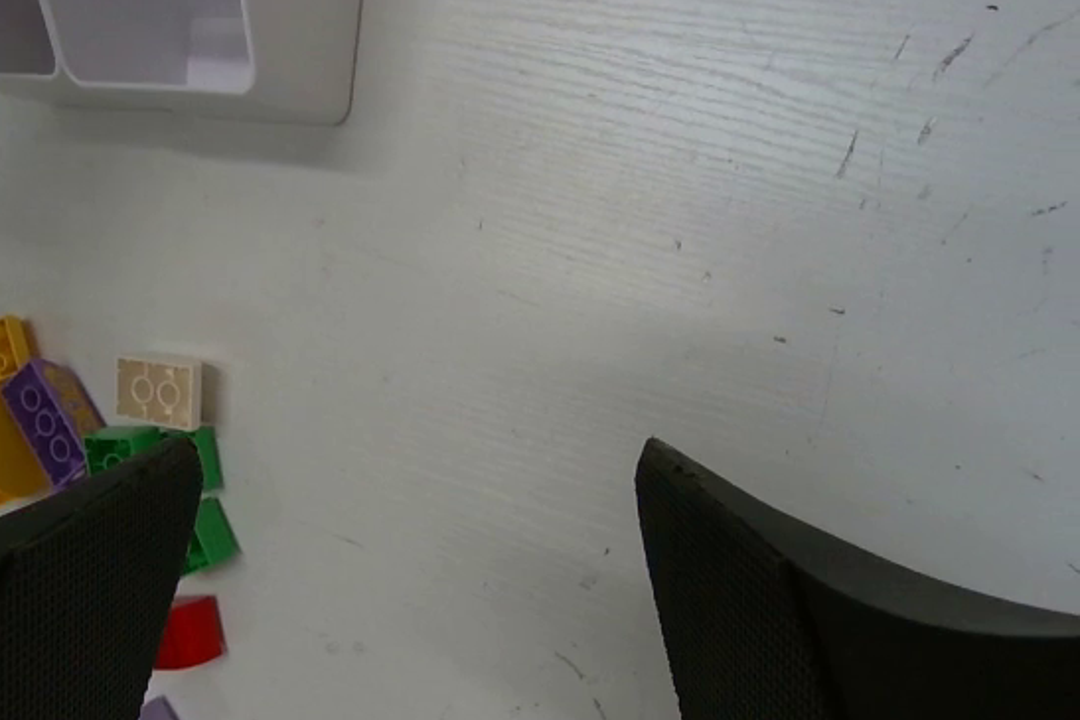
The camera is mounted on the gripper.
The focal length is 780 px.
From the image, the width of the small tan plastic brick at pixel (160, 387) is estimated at 3.3cm.
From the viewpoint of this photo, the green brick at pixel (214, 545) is 37.8cm away.
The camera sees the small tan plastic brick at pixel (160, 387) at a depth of 37.4cm.
